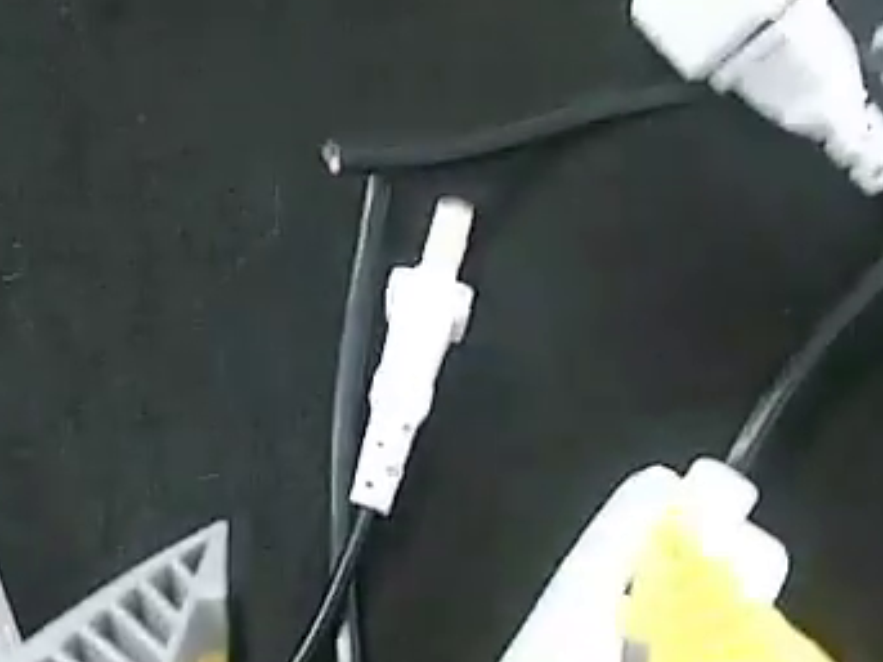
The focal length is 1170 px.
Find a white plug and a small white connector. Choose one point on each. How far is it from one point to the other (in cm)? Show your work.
White plug: at (734, 3), depth ≈ 21.4 cm
Small white connector: at (426, 300), depth ≈ 19.3 cm
Difference in the image plane ≈ 8.0 cm
Depth difference = 21.4 − 19.3 = 2.1 cm
Distance = √(difference in the image plane² + depth difference²) = √(8.0² + 2.1²) = 8.3 cm
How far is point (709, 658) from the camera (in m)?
0.106
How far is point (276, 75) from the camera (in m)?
0.225
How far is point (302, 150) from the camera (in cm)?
22.0
